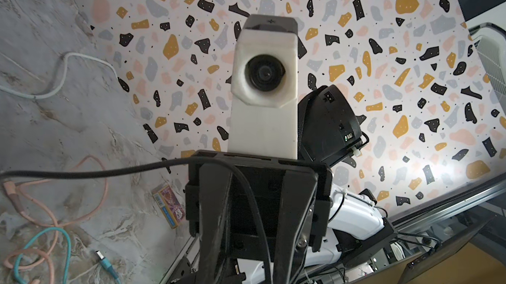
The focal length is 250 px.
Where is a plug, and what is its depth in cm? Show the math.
Position in the image: (106, 264)
Opposite edges: (94, 252), (118, 277)
Span in pixels = √((118 − 94)² + (277 − 252)²) = 35 px
True span ≈ 4.8 cm
Depth = focal length × true span / span in pixels = 250 × 4.8 / 35 = 34.3 cm
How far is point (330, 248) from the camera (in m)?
0.458
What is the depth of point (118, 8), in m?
0.679
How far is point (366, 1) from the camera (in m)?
0.715
